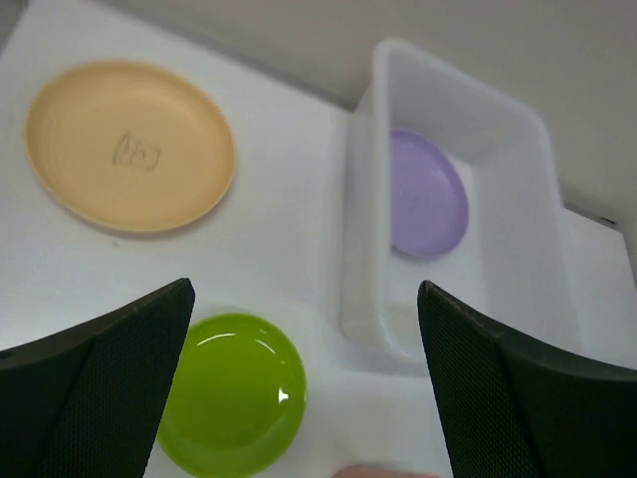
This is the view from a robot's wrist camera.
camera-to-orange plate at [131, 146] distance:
44.1 centimeters
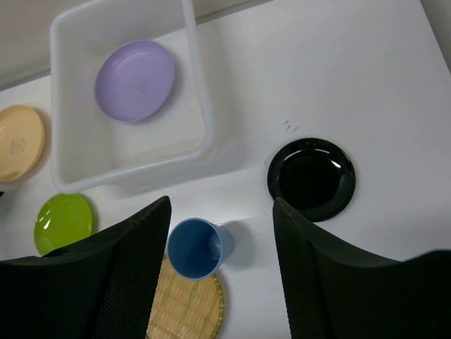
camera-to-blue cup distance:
49.5 centimeters
